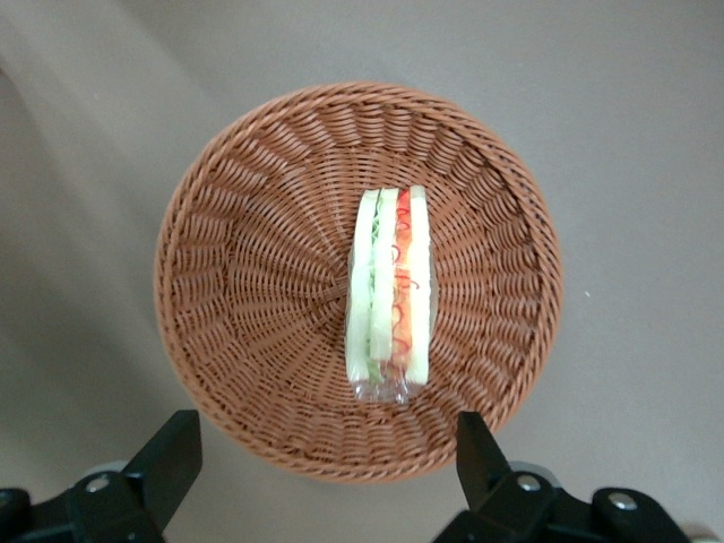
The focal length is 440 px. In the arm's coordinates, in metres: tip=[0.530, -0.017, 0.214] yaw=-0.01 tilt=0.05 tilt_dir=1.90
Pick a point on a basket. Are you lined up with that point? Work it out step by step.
Basket: at (255, 240)
Where the gripper would land: (345, 351)
Gap right in the image: about -0.078 m
Gap up in the image: about 0.059 m
Image right, in the arm's axes = (cos(yaw), sin(yaw)) = (cos(-0.01), sin(-0.01)) = (1.000, -0.010)
Image up, in the arm's axes = (-sin(yaw), cos(yaw)) = (0.010, 1.000)
Move = gap right * image right + gap up * image up = -0.078 * (1.000, -0.010) + 0.059 * (0.010, 1.000) = (-0.077, 0.060) m
Goal = tip + move = (0.530, -0.017) + (-0.077, 0.060) = (0.453, 0.043) m
Distance to move = sqrt((-0.077)^2 + 0.060^2) = 0.098 m
Lined up (within 0.02 m)? 0.098 >= 0.02, so no
